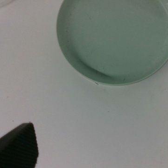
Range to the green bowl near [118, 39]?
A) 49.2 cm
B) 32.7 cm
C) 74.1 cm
B) 32.7 cm

